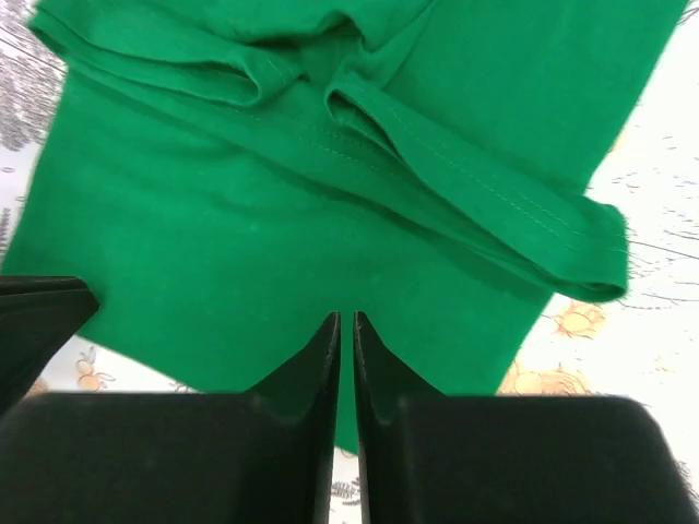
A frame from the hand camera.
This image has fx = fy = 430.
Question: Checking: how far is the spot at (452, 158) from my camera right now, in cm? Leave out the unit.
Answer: 15.5

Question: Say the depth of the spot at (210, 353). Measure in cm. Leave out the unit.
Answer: 20.6

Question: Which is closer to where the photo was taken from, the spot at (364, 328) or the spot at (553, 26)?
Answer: spot at (364, 328)

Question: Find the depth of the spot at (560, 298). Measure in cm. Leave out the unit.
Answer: 19.4

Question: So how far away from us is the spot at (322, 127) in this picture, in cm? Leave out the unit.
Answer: 17.5

